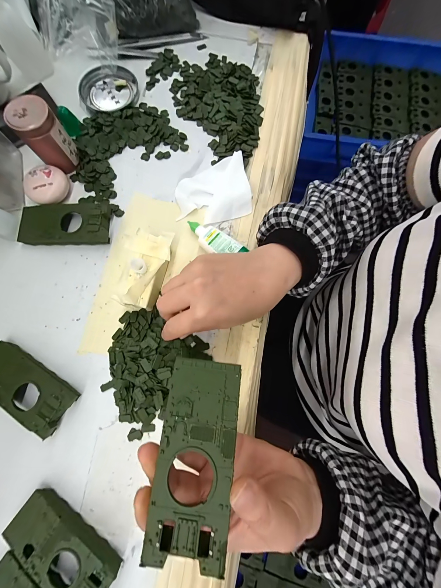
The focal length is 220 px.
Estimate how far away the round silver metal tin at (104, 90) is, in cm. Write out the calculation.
Edges: (78, 90), (138, 90)
True span ~ 8.6 cm
Apparent span = 138 - 78 = 60 px
Distance from the camera = focal length * true span / apparent span = 220 * 8.6 / 60 = 31.5 cm
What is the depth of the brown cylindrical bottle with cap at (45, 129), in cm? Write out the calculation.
Edges: (11, 100), (76, 169)
True span ~ 10.9 cm
Apparent span = sqrt((76 - 11)**2 + (169 - 100)**2) = 95 px
Distance from the camera = focal length * true span / apparent span = 220 * 10.9 / 95 = 25.2 cm
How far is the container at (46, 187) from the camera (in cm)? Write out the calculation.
Edges: (23, 184), (70, 184)
True span ~ 5.7 cm
Apparent span = 70 - 23 = 47 px
Distance from the camera = focal length * true span / apparent span = 220 * 5.7 / 47 = 26.7 cm
